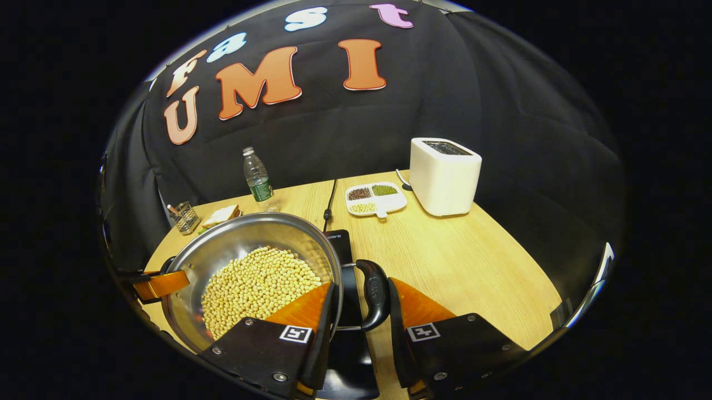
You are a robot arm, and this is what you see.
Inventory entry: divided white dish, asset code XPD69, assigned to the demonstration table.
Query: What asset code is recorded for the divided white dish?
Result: The recorded asset code is XPD69.
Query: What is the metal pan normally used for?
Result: It is normally used for cooking food.
Query: How far from the camera would you say point (219, 178) is? Roughly is fine.
Result: 23 inches.
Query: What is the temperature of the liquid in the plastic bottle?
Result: The temperature of the bottle's contents cannot be determined from the photo.
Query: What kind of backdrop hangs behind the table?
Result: A black fabric backdrop hangs behind the table.
Query: Which object lies further away from the lens, the steel pot @ (245, 233) or the black induction cooktop @ (340, 245)?
Result: The black induction cooktop.
Query: Along the viewing direction, how far away is point (374, 105)? Roughly is fine.
Result: 21 inches.
Query: Looking at this photo, what's the depth of the white toaster @ (444, 175)? Roughly is fine.
Result: 12 inches.
